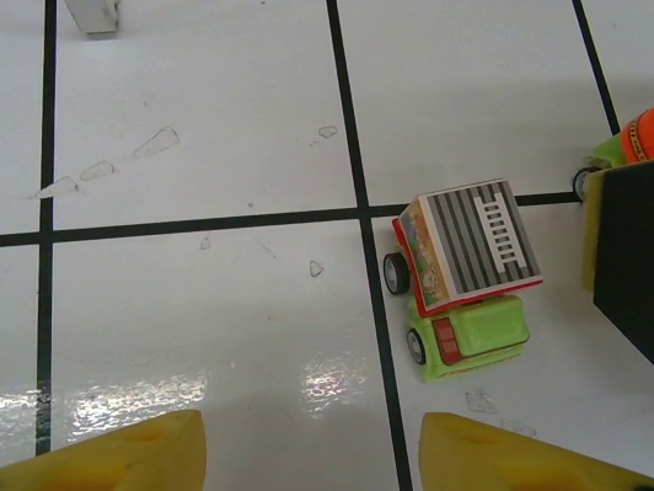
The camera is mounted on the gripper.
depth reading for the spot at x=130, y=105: 0.16 metres
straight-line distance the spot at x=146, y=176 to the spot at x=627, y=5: 0.20 metres
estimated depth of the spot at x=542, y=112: 0.18 metres
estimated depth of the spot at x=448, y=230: 0.12 metres
